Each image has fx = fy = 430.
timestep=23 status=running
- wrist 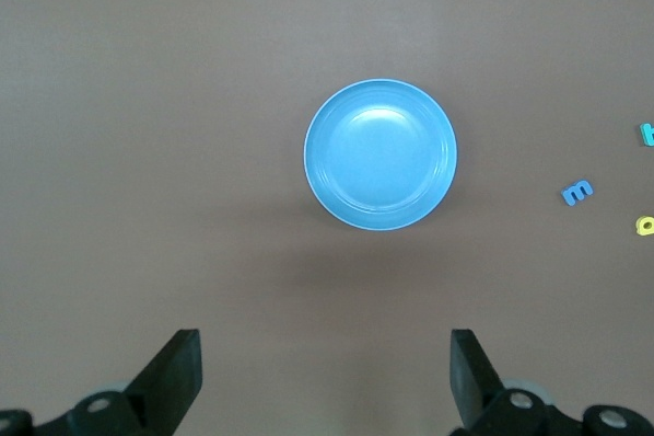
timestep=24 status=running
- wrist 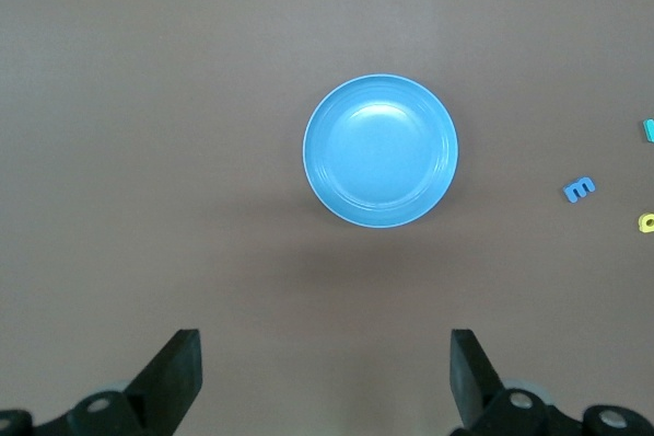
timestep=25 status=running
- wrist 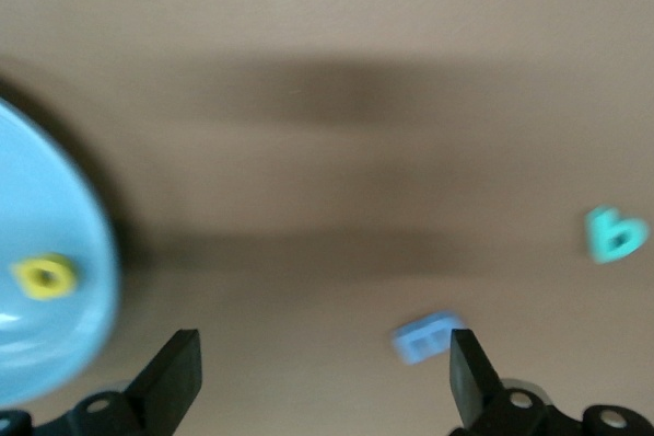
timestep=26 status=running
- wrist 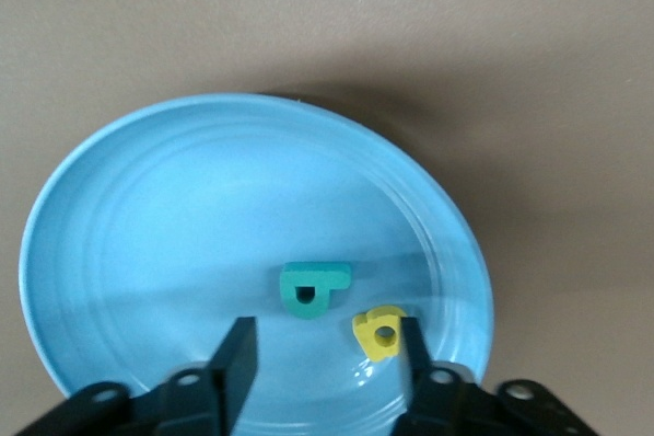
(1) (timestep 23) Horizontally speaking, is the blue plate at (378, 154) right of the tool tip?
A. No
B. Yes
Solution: B
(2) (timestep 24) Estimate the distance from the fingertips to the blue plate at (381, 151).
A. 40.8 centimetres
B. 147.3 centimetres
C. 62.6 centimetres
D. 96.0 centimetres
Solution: A
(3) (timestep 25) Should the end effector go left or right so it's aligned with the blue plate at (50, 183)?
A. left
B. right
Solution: A
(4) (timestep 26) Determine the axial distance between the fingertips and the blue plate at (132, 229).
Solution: 2.2 centimetres
